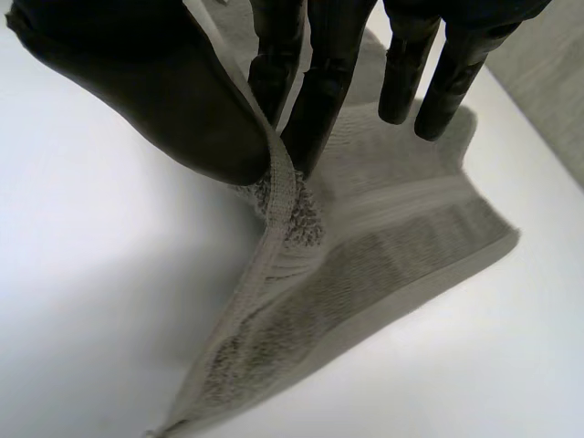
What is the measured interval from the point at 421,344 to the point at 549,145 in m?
0.533

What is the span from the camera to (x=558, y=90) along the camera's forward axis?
60.2cm

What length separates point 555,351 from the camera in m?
0.336

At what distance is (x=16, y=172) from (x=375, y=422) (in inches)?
11.91

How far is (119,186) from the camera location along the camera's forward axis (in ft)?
0.843

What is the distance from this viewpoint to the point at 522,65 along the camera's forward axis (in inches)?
25.32

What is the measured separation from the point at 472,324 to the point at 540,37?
574 mm

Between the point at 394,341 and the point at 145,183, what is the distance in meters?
0.224

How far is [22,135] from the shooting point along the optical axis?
0.841 feet

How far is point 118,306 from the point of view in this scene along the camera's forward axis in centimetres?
22.9

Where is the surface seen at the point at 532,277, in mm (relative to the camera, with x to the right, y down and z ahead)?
(261, 66, 381)

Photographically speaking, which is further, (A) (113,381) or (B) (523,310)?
(B) (523,310)

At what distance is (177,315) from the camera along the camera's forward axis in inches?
9.36

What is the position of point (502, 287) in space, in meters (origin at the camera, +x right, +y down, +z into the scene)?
(0.208, 0.070, 0.347)

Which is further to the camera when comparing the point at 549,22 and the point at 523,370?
the point at 549,22

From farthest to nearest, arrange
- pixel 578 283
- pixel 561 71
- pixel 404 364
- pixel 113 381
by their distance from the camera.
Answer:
pixel 561 71, pixel 578 283, pixel 404 364, pixel 113 381

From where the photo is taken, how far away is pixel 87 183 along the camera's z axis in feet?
0.825
